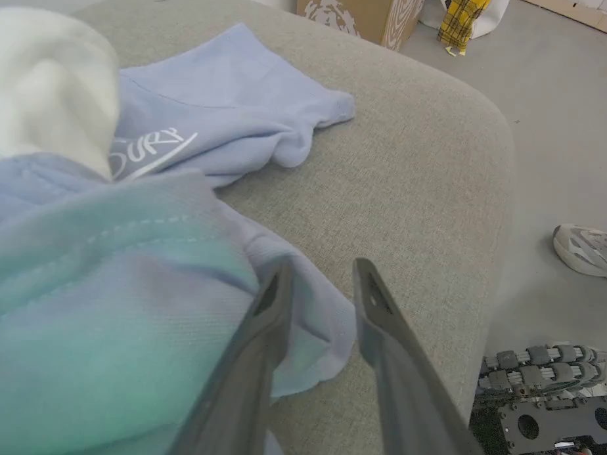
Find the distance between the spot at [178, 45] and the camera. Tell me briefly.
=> In this image, the depth of the spot at [178, 45] is roughly 0.314 m.
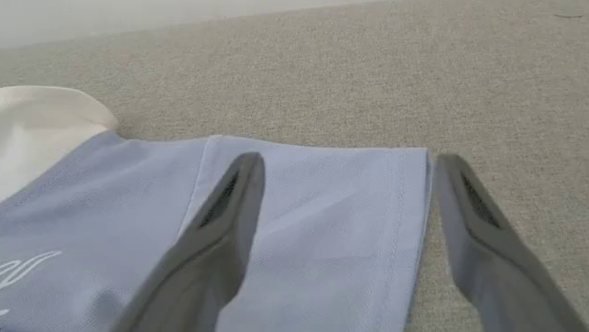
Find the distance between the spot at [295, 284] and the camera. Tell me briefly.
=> In this image, the depth of the spot at [295, 284] is roughly 0.203 m.
